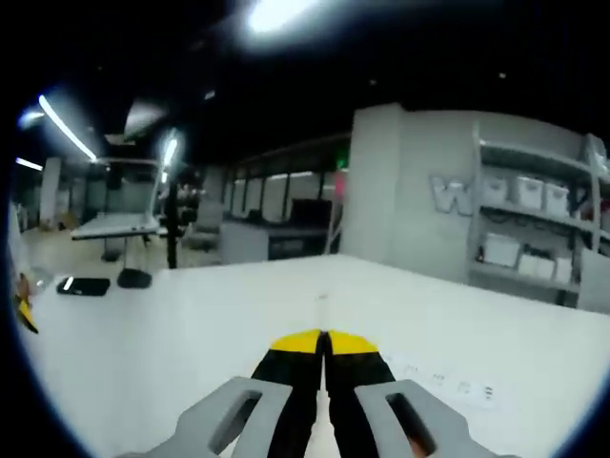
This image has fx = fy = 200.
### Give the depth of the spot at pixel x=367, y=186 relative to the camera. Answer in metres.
Roughly 2.51m

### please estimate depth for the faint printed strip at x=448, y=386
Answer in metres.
Roughly 0.17m

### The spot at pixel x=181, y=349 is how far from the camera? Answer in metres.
Roughly 0.20m

